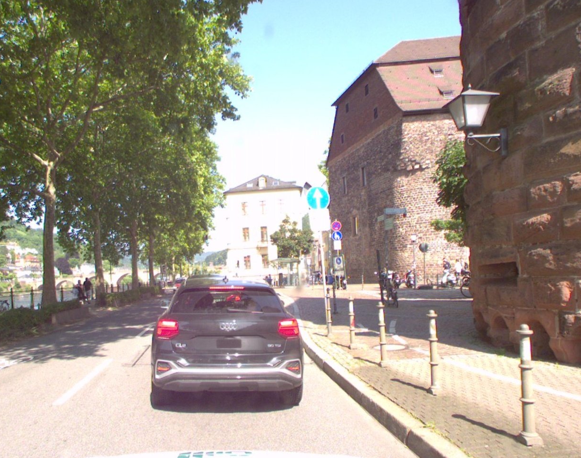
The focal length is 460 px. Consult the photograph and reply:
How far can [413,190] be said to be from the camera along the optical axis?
137 feet

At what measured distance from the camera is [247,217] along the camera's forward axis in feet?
228

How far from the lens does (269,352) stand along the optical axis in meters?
4.89

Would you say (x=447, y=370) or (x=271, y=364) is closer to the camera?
(x=271, y=364)

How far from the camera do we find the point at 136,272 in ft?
123

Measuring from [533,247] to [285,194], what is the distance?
63.5 metres

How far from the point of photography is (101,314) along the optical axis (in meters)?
20.1

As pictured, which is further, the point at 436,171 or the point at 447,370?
the point at 436,171

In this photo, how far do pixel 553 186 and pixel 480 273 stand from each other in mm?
2093

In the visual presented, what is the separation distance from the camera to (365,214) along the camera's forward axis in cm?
4845

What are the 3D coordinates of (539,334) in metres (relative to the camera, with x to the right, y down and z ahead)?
(3.40, 1.51, 7.14)

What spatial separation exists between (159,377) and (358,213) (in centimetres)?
4608

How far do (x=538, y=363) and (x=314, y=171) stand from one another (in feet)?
21.5

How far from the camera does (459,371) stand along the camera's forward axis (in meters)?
6.17

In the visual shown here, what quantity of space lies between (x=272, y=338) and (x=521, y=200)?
4.18 metres

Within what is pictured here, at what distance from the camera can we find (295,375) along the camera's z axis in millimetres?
4948

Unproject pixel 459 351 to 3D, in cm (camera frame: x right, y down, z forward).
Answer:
(250, 190, 754)

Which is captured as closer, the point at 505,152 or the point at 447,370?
the point at 447,370

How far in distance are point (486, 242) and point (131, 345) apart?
23.3ft

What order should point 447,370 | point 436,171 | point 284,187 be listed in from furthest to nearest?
1. point 284,187
2. point 436,171
3. point 447,370

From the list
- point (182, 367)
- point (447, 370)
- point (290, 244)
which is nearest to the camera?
point (182, 367)

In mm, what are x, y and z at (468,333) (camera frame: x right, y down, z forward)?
(3198, 1986, 9241)

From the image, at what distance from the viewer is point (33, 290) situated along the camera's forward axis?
2289 cm
